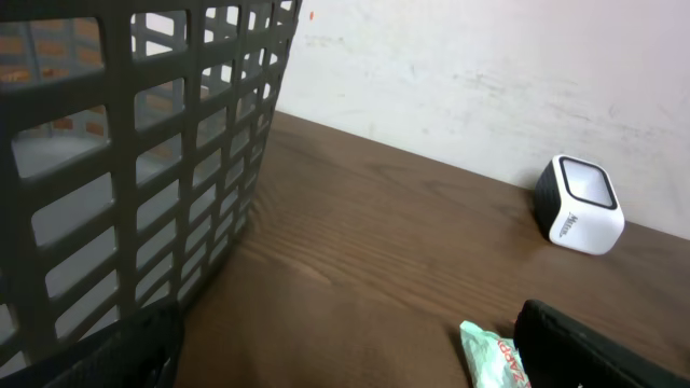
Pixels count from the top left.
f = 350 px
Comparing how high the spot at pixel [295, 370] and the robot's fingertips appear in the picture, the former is lower.
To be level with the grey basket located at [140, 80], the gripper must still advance 3.9cm.
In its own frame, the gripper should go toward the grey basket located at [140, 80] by 6.2cm to the left and 5.7cm up.
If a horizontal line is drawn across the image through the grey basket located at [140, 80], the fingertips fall below it.
